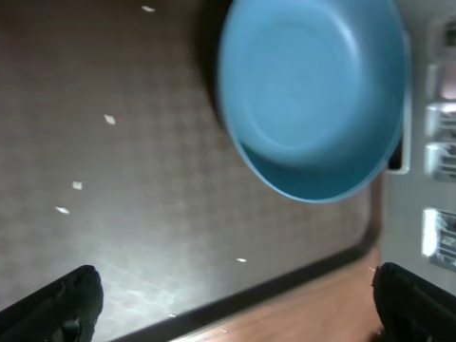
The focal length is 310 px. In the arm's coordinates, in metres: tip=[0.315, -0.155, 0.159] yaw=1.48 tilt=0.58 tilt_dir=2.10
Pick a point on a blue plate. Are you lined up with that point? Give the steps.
Blue plate: at (313, 63)
Spot straight below the gripper: (132, 189)
Gap right in the image: about 0.173 m
Gap up in the image: about 0.113 m
Image right, in the arm's axes = (cos(yaw), sin(yaw)) = (cos(1.48), sin(1.48)) = (0.091, 0.996)
Image up, in the arm's axes = (-sin(yaw), cos(yaw)) = (-0.996, 0.091)
Move = gap right * image right + gap up * image up = 0.173 * (0.091, 0.996) + 0.113 * (-0.996, 0.091) = (-0.097, 0.183) m
Target = tip + move = (0.315, -0.155) + (-0.097, 0.183) = (0.218, 0.028) m
Length of the move = sqrt((-0.097)^2 + 0.183^2) = 0.207 m
Lined up (within 0.02 m)? 0.207 >= 0.02, so no
